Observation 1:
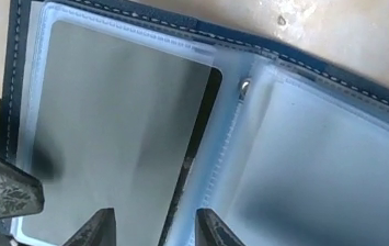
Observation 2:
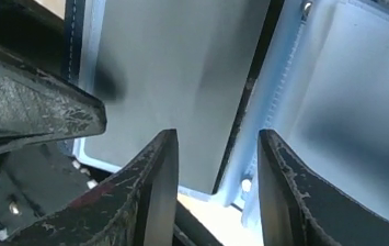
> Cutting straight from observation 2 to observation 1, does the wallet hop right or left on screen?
left
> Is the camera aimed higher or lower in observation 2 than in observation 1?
lower
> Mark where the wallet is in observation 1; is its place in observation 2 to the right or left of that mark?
right
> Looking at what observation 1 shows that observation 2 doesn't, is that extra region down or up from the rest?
up
